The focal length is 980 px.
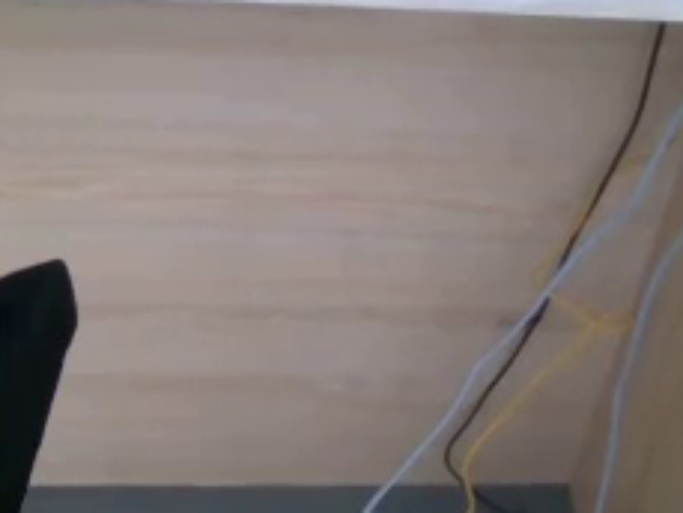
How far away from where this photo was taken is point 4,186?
3.082ft

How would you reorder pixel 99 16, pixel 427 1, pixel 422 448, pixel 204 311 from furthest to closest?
pixel 422 448, pixel 204 311, pixel 99 16, pixel 427 1

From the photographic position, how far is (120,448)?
119.8 cm

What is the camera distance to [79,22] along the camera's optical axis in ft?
2.753

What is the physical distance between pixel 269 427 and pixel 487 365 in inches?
10.67

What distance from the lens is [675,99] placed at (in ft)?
2.796

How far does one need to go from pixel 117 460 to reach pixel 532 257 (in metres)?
0.571

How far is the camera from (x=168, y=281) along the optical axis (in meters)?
1.021

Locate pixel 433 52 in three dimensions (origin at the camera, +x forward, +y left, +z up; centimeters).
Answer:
(84.9, -8.0, 17.1)

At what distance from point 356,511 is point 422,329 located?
0.291m

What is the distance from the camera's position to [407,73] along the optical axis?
2.828 ft

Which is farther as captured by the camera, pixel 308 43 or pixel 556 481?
pixel 556 481

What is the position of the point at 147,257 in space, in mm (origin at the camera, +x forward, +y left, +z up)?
(999, 189, -3)

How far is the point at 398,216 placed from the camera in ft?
3.162

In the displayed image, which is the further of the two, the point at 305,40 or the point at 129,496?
the point at 129,496

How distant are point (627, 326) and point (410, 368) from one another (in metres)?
0.242

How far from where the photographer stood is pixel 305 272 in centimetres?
101.2

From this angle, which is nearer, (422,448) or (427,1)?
(427,1)

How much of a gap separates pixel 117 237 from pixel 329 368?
0.279m

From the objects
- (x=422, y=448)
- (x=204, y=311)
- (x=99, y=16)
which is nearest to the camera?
(x=99, y=16)

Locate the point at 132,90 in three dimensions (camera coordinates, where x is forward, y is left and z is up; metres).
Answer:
(0.874, 0.177, 0.140)

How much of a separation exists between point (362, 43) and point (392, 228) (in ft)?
0.654

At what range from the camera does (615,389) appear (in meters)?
1.082
